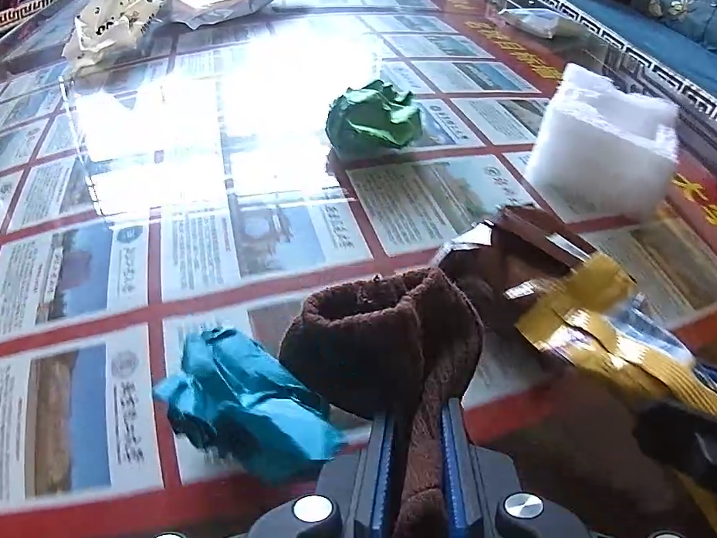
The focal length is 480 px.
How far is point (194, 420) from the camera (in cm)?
10.9
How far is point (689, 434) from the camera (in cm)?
10.4
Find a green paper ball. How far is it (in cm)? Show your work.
Position in the image: (373, 117)
Opposite edges: (324, 128), (423, 110)
Apparent span = √((423 − 324)² + (128 − 110)²) = 101 px
Physical span ≈ 5.7 cm
Distance = focal length × physical span ÷ apparent span = 480 × 5.7 ÷ 101 = 27.1 cm
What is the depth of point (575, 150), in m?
0.25
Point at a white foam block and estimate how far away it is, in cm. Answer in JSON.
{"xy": [600, 148], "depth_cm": 23.8}
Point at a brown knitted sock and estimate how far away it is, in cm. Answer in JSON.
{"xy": [392, 341], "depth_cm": 11.4}
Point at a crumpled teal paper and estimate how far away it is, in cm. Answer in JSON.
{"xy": [245, 403], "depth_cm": 10.7}
